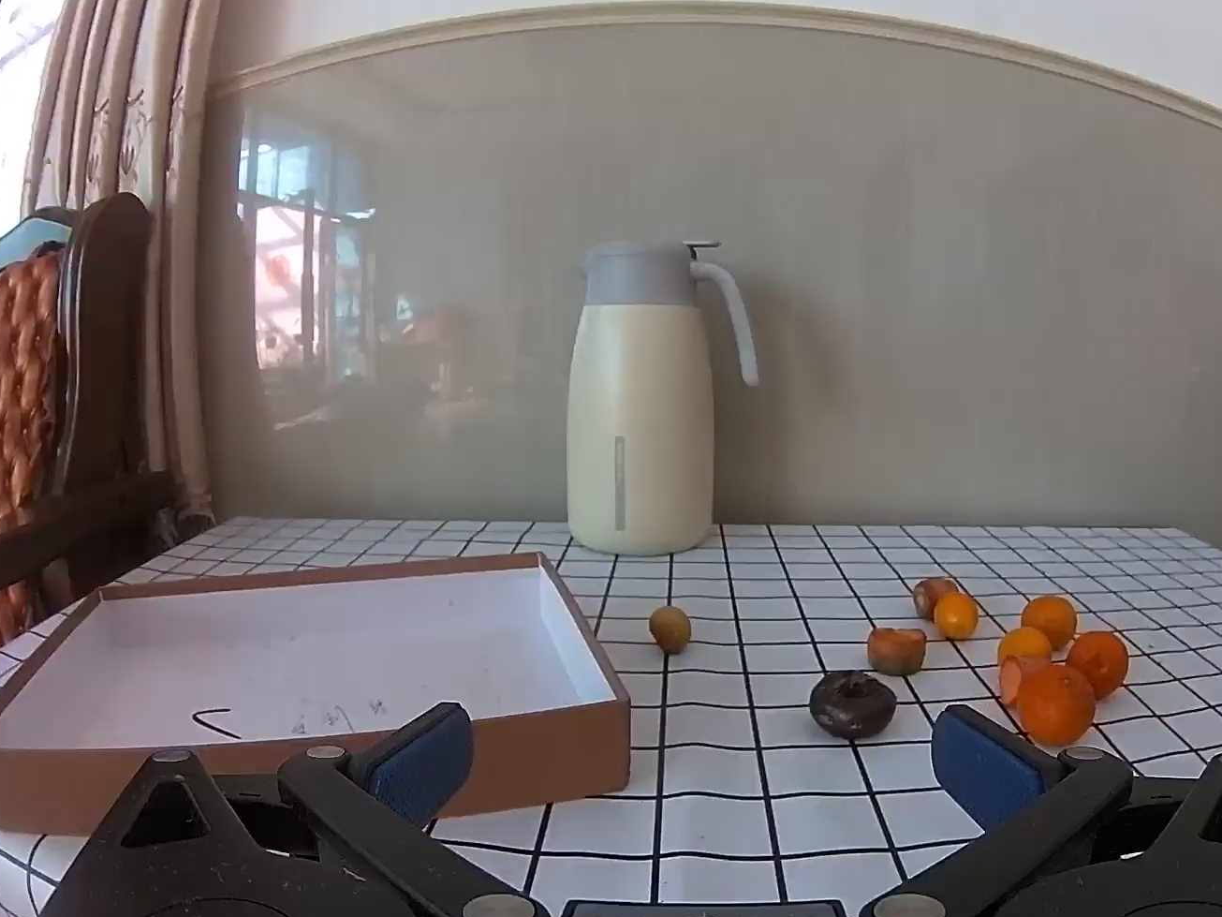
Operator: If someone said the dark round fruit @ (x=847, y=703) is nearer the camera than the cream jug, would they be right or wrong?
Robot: right
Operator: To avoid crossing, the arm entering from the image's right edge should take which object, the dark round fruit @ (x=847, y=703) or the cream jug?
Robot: the dark round fruit
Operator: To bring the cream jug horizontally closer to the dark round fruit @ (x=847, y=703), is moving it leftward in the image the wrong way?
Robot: yes
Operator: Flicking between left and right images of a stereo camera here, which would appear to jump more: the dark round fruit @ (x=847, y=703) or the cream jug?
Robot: the dark round fruit
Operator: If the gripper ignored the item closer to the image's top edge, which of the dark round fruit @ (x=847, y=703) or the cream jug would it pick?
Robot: the dark round fruit
